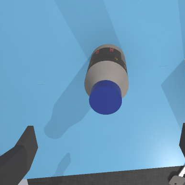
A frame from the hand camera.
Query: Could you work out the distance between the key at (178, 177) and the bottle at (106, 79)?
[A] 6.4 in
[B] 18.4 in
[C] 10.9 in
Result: C
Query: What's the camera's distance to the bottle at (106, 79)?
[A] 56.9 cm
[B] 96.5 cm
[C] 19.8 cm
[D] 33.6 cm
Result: C
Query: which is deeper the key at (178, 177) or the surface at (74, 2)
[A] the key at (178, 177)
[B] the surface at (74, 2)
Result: A
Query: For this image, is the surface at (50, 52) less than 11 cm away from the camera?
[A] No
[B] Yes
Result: A
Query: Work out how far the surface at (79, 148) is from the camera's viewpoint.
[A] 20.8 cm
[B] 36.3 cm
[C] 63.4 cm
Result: B
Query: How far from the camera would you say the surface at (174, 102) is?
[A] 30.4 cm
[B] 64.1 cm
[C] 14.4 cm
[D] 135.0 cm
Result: A
